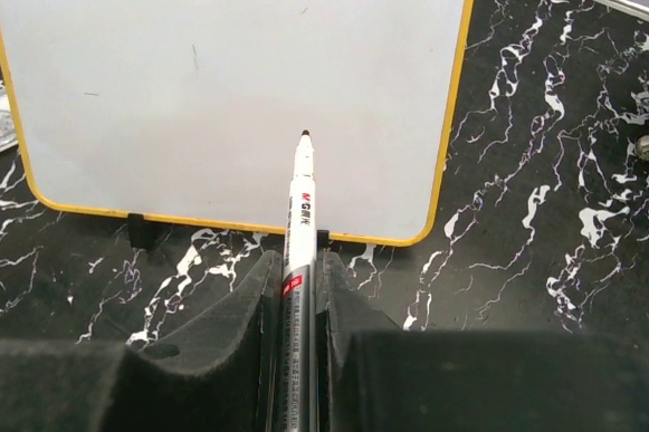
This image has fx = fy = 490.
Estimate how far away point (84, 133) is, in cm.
39.0
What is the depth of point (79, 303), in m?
0.415
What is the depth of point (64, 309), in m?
0.412
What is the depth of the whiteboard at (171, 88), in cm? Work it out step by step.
Actual span ≈ 34.6 cm
Edge pixels: (8, 88), (455, 88)
Apparent span = 455 − 8 = 447 px
Distance from the camera = focal length × actual span / apparent span = 490 × 34.6 / 447 = 37.9 cm
